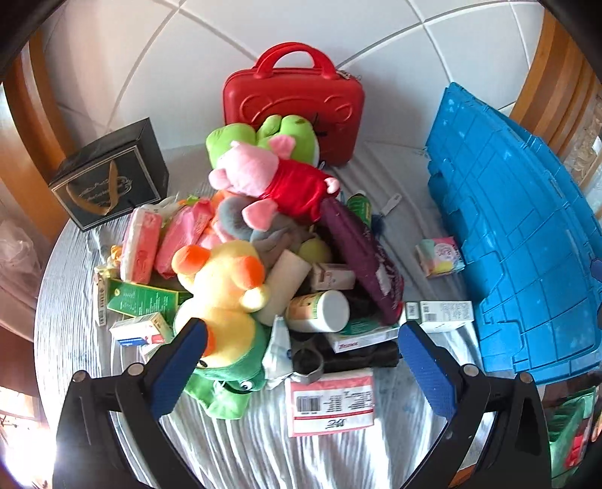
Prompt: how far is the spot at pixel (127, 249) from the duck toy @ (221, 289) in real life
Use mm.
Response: 194 millimeters.

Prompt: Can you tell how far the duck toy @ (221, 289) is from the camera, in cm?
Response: 24.2 centimeters.

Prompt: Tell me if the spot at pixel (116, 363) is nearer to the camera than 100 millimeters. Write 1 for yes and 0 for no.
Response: 0

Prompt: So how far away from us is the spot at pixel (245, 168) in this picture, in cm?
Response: 29.1 centimeters.

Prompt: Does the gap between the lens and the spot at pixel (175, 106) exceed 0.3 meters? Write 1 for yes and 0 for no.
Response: 1

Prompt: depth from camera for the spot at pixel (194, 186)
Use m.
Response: 0.498 meters.

